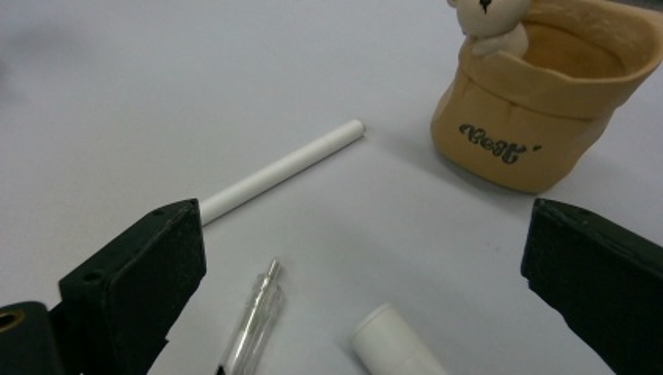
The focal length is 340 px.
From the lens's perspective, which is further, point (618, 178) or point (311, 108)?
point (311, 108)

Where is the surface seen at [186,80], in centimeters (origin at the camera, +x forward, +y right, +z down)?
(28.4, -12.1, -9.0)

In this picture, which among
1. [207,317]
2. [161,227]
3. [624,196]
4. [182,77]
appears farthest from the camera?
[182,77]

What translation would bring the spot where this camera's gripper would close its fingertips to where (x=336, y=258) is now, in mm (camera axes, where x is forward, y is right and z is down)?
(66, -6, 31)

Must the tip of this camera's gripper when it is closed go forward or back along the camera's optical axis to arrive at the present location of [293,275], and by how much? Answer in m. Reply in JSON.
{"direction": "forward", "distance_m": 0.062}

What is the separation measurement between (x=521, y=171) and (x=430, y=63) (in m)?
0.133

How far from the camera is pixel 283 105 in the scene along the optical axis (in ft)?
0.833

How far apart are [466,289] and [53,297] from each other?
0.696 ft

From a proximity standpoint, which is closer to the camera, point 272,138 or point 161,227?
point 161,227

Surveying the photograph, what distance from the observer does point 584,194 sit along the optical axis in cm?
18.9

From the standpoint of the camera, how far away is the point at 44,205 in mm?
216

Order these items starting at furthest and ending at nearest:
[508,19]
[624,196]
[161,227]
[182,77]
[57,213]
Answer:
[182,77]
[57,213]
[624,196]
[508,19]
[161,227]

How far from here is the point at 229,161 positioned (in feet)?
0.739

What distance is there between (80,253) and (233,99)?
145 mm

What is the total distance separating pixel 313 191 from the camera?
0.205m

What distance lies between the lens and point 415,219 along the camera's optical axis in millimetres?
188

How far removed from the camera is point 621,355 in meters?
0.066

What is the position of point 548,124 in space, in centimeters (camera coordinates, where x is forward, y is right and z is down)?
(15.0, 9.6, -2.8)

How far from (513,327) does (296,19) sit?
0.308m

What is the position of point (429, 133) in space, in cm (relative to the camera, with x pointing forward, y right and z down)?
(22.6, 6.5, -3.6)

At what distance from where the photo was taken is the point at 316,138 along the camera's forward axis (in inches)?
9.09

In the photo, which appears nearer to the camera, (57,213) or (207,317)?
(207,317)

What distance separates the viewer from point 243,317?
6.45 inches

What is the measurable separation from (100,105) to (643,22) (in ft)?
1.141

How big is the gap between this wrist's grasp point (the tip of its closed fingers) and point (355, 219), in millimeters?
80

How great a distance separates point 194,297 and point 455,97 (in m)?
0.168

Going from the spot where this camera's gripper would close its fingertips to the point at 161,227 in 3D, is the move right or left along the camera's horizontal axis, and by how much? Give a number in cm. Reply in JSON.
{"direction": "left", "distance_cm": 4.6}
